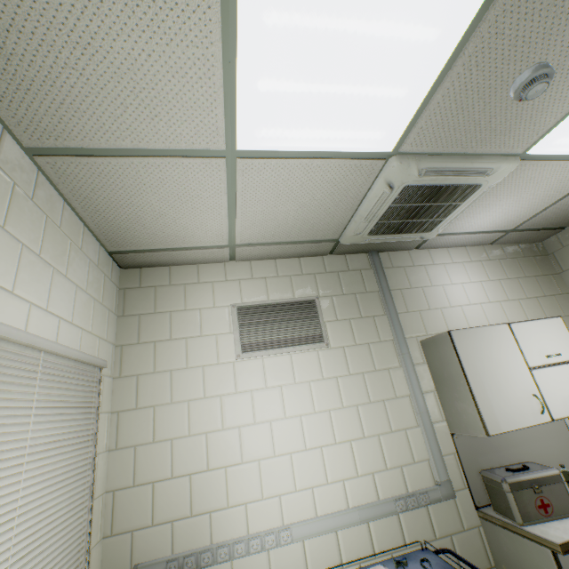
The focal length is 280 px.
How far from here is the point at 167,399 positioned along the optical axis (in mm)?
2215

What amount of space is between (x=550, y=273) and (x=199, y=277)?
4005 mm

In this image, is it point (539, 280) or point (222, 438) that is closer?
point (222, 438)

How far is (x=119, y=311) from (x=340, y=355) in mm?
1961

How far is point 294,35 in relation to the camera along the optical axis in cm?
111

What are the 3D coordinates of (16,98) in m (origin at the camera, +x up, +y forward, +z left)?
(0.76, 1.16, 1.09)

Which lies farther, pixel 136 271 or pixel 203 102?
pixel 136 271

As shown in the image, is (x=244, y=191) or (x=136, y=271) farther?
(x=136, y=271)

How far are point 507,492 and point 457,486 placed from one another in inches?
15.5

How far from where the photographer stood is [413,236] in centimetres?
272

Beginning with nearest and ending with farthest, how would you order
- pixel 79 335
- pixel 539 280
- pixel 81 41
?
pixel 81 41 < pixel 79 335 < pixel 539 280

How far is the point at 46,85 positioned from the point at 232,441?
231cm

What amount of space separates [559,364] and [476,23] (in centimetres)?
265

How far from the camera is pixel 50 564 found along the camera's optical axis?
4.17ft

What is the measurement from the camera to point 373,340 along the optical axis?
268 cm

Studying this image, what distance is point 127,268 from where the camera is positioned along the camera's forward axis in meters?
2.57

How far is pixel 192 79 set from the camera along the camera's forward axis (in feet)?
3.94

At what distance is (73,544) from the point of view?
4.76 ft

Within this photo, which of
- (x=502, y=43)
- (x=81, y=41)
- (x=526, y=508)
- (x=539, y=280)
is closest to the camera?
(x=81, y=41)

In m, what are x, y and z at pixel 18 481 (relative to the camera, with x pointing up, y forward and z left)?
(-0.78, 1.13, 1.06)

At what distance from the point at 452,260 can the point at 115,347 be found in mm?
3477

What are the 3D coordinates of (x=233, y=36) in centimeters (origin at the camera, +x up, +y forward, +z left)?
(95, 109, 20)

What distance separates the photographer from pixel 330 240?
106 inches
